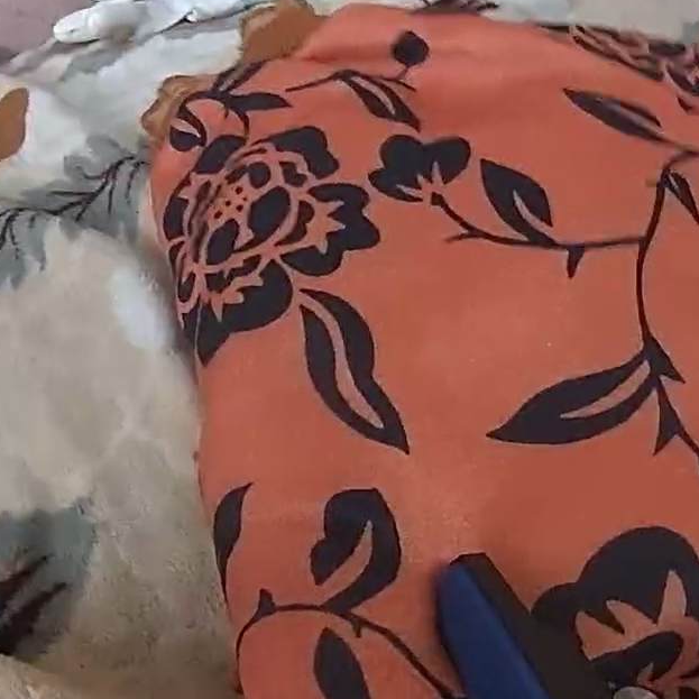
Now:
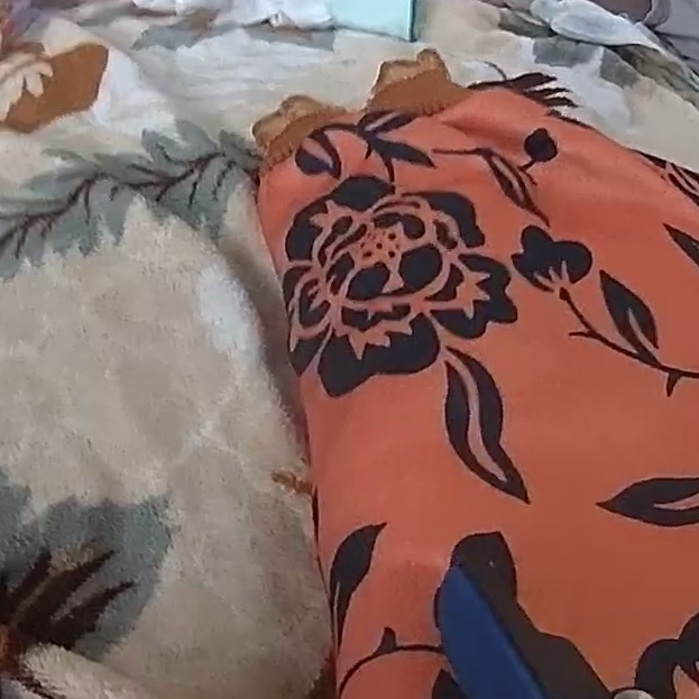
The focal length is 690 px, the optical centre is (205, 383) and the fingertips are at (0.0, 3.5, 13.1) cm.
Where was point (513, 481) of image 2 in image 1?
[382, 417]
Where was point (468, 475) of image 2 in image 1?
[337, 423]
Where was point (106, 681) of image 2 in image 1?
[27, 678]
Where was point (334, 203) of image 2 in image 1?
[196, 173]
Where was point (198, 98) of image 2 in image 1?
[118, 111]
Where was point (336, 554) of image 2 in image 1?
[214, 522]
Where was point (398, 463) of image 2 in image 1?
[260, 420]
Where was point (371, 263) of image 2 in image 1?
[223, 222]
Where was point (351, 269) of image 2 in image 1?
[207, 234]
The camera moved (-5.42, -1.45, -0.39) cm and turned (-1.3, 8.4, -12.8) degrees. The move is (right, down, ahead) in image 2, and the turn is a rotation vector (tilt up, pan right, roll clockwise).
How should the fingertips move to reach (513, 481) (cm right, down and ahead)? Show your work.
Match in image 1: (382, 417)
Lens distortion: too large to triangulate
Depth ≈ 13.5 cm
Right of the camera ≈ 6.5 cm
Down from the camera ≈ 2.1 cm
Offset = (right, down, depth) − fingertips = (6.5, 2.1, 13.5) − (0.0, 3.5, 13.1) = (6.5, -1.4, 0.4) cm
Would closing now pinch that exact spot? no
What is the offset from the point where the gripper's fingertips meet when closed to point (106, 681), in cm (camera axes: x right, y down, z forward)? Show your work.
Match in image 1: (27, 678)
Lens distortion: large, but it has little effect on this depth
With the camera's turn undone = (27, 678) rotated by (1.3, -8.4, 12.8) degrees = (-147, 616)
Parallax in x = -147 − 106 = -253 px
Pixels from centre = -147 − 205 = -352 px
Depth = (focal length × move right − pixels from centre × move ahead) ÷ parallax = (690 × (-5.42) − (-352) × (-0.39)) ÷ (-253) = (-3739.8 − 137.28) ÷ (-253) = -3877.08 ÷ (-253) = 15.3 cm
Right of the camera ≈ -2.4 cm
Down from the camera ≈ 7.1 cm
Offset = (right, down, depth) − fingertips = (-2.4, 7.1, 15.3) − (0.0, 3.5, 13.1) = (-2.4, 3.6, 2.2) cm
Would closing now pinch that exact spot? no
